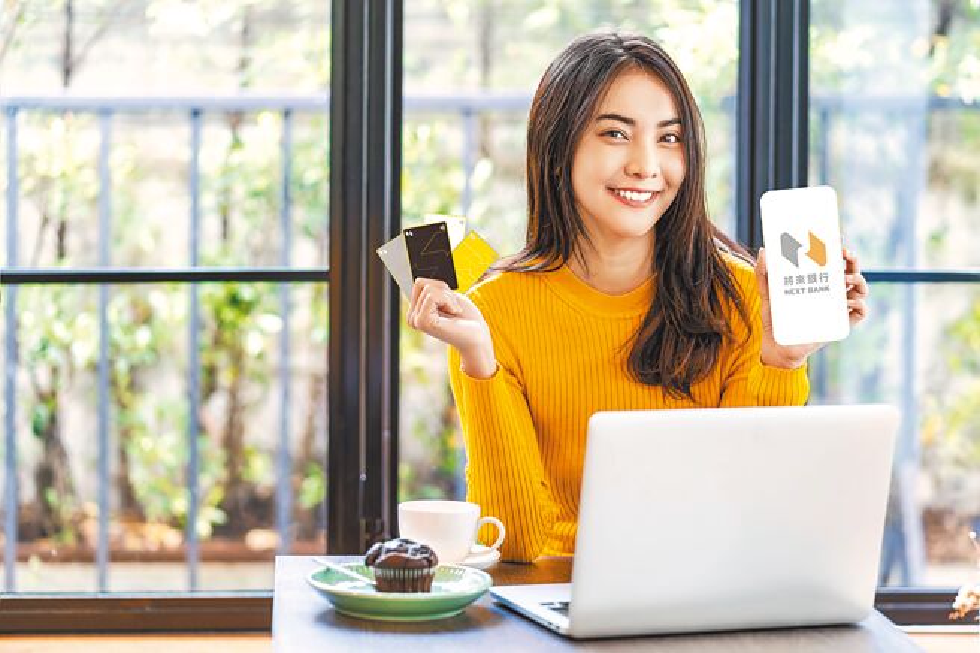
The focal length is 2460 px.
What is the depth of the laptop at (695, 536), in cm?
235.0
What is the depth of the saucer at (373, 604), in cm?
240.6
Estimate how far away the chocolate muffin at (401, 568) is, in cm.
242.5
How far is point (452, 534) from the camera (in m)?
2.60
